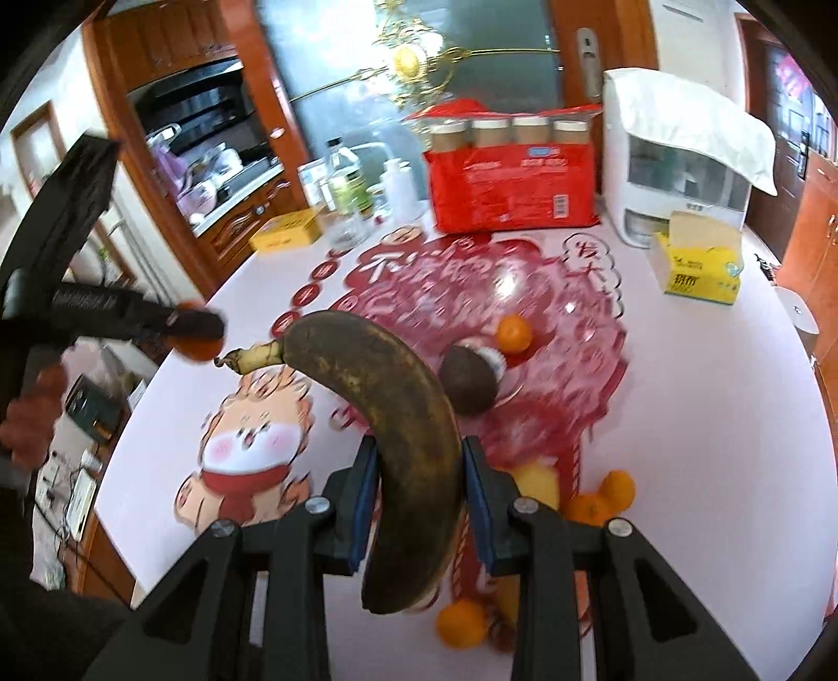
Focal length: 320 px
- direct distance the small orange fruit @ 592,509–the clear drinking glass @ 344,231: 0.593 m.
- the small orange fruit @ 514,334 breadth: 0.040 m.
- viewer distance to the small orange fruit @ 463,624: 0.164 m.
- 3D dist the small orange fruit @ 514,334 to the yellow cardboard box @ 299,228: 0.532 m.
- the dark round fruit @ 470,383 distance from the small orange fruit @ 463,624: 0.196 m.
